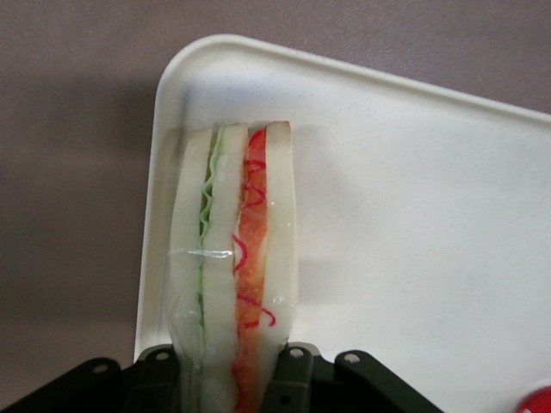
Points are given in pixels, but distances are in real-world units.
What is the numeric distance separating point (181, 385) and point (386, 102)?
0.154 m

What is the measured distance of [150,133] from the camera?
0.169m

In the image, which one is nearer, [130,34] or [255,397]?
[255,397]

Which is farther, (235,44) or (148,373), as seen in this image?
(235,44)

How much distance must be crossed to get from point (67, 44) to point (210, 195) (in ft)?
0.328

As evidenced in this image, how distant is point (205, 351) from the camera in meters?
0.118

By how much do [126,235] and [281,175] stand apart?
0.101m

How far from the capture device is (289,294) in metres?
0.126

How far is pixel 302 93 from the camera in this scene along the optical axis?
0.162 metres

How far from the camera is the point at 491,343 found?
21.8 cm

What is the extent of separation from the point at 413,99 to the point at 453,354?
16.7 centimetres

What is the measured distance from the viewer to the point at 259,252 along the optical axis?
12.6 cm

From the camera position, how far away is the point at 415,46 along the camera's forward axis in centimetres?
16.0

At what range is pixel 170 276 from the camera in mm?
126

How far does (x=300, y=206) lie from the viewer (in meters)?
0.180

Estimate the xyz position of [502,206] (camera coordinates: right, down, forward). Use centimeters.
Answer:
(12.7, -0.3, 18.8)

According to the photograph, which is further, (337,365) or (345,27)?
(345,27)

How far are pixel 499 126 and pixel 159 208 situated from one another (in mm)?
187

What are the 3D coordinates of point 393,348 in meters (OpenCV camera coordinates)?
(0.074, 0.089, 0.215)

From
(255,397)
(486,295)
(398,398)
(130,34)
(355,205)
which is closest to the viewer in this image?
(398,398)

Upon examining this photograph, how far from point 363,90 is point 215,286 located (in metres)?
0.117

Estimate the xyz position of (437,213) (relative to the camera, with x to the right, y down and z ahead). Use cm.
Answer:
(9.0, 0.2, 18.8)

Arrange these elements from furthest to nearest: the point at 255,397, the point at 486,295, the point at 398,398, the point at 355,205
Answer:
the point at 486,295, the point at 355,205, the point at 255,397, the point at 398,398
